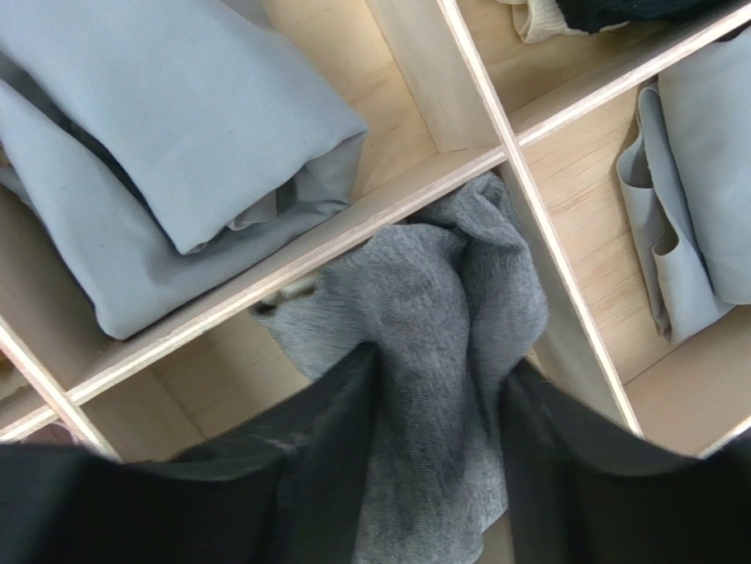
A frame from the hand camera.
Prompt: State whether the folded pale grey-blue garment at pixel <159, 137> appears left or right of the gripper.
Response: Left, I think.

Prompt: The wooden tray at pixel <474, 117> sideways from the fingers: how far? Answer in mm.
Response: That's 11 millimeters to the right.

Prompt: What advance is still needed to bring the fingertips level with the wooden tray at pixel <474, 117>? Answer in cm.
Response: Estimated 3.1 centimeters.

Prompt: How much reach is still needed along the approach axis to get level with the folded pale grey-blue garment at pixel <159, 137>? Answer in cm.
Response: 1.4 centimeters.

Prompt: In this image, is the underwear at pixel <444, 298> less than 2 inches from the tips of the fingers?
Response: Yes.

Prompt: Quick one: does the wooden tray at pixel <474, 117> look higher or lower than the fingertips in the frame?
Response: The wooden tray at pixel <474, 117> is higher in the frame.

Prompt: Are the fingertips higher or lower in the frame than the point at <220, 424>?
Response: The fingertips are higher in the frame.

